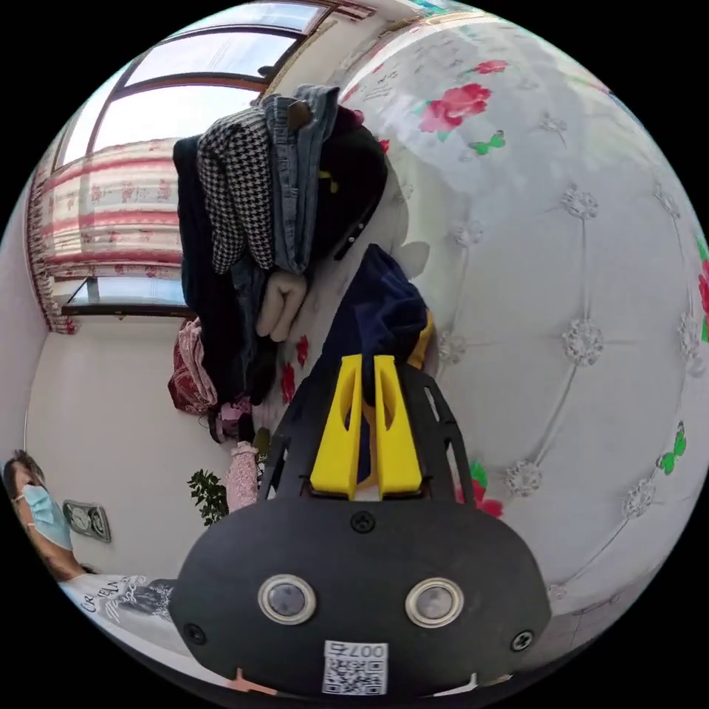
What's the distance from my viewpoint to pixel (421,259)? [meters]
about 0.210 meters
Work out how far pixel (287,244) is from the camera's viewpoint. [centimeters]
about 29.6 centimeters
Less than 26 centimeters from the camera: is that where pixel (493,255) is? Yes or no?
yes
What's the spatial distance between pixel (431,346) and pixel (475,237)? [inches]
about 4.6 inches
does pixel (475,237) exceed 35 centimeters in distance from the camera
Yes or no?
no
